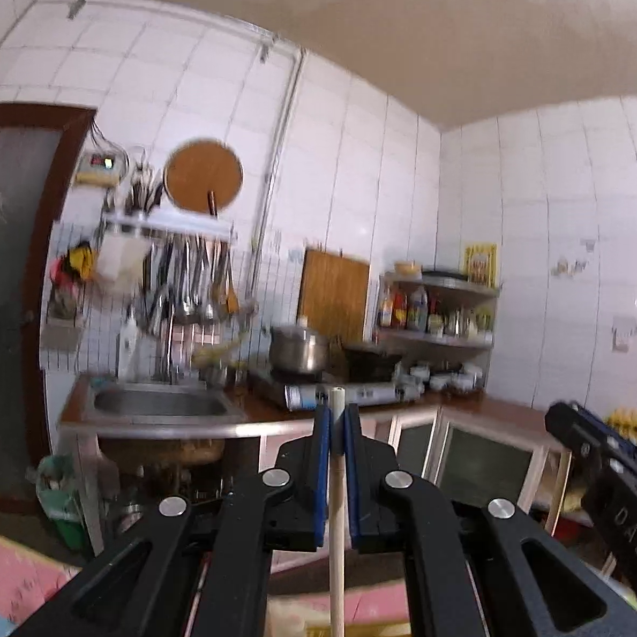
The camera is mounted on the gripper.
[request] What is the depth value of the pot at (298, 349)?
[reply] The pot at (298, 349) sits about 124 centimetres away.
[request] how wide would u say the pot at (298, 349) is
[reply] 23 centimetres, roughly.
